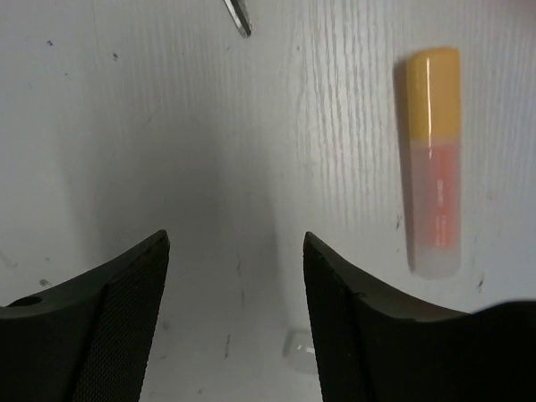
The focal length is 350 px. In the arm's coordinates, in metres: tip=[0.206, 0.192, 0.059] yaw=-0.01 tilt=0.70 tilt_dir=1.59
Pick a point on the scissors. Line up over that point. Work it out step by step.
Scissors: at (238, 1)
Spot straight below the gripper: (241, 214)
Error right in the image ≈ -0.002 m
Error up in the image ≈ 0.110 m
Image right, in the arm's axes = (cos(yaw), sin(yaw)) = (cos(-0.01), sin(-0.01)) = (1.000, -0.010)
Image up, in the arm's axes = (-sin(yaw), cos(yaw)) = (0.010, 1.000)
Move = error right · image right + error up · image up = -0.002 · (1.000, -0.010) + 0.110 · (0.010, 1.000) = (-0.001, 0.110) m
New position = tip + move = (0.206, 0.192) + (-0.001, 0.110) = (0.205, 0.302) m
Length of the move = √((-0.001)² + 0.110²) = 0.110 m
Lined up before the move (within 0.02 m)? 0.110 ≥ 0.02, so no
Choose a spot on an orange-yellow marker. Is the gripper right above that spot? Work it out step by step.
Orange-yellow marker: at (433, 70)
Spot straight below the gripper: (241, 214)
Error right in the image ≈ 0.090 m
Error up in the image ≈ 0.075 m
Image right, in the arm's axes = (cos(yaw), sin(yaw)) = (cos(-0.01), sin(-0.01)) = (1.000, -0.010)
Image up, in the arm's axes = (-sin(yaw), cos(yaw)) = (0.010, 1.000)
Move = error right · image right + error up · image up = 0.090 · (1.000, -0.010) + 0.075 · (0.010, 1.000) = (0.091, 0.074) m
New position = tip + move = (0.206, 0.192) + (0.091, 0.074) = (0.297, 0.266) m
Length of the move = √(0.091² + 0.074²) = 0.117 m
Lined up (within 0.02 m)? 0.117 ≥ 0.02, so no
